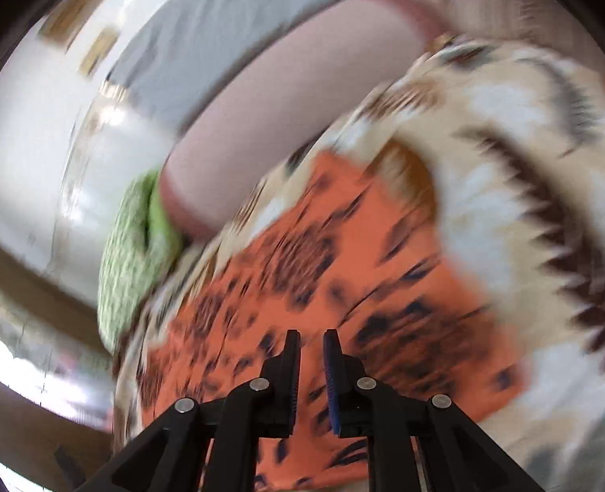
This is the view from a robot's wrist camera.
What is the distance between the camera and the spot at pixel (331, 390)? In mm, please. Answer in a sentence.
Measured from the camera, the spot at pixel (331, 390) is 72 millimeters away.
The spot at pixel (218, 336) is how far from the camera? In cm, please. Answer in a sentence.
In this image, the depth of the spot at pixel (218, 336) is roughly 22.0 centimeters.
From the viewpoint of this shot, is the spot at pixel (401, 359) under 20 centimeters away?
yes
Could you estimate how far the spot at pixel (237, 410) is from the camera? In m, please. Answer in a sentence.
Measured from the camera, the spot at pixel (237, 410) is 0.060 meters away.
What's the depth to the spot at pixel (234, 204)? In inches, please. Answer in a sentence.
The distance between the lens and the spot at pixel (234, 204) is 19.4 inches.
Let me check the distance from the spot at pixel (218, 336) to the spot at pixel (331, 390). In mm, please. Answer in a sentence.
In the real scene, the spot at pixel (218, 336) and the spot at pixel (331, 390) are separated by 179 millimeters, point to point.
